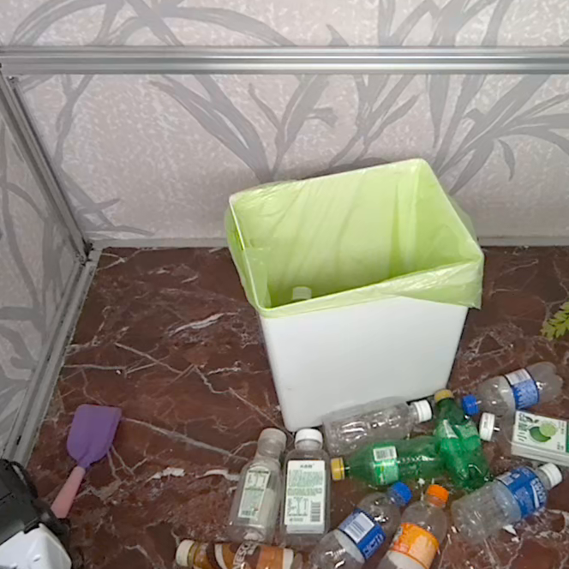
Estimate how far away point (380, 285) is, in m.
0.76
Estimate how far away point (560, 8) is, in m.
0.94
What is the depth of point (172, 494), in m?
0.92
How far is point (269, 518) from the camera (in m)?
0.87
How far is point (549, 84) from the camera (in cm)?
103.1
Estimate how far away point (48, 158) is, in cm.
110.6
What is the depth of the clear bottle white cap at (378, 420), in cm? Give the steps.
Endpoints: (323, 436), (433, 403)
True size: about 17.4 cm
Size in the image = sqrt((433 - 323)^2 + (436 - 403)^2) = 115 px
Focal length: about 630 px
Depth = focal length * true size / size in the image = 630 * 17.4 / 115 = 95.3 cm
